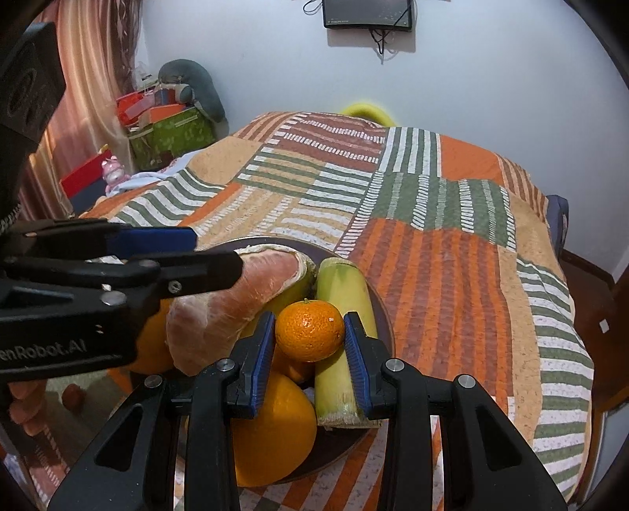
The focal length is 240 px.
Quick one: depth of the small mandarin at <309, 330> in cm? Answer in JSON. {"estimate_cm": 10}
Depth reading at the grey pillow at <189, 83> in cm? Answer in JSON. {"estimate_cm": 105}
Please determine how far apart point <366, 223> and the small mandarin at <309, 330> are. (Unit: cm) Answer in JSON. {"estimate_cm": 20}
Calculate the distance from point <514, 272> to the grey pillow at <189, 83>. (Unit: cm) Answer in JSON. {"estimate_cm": 167}
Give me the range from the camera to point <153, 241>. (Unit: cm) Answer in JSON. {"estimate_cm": 12}
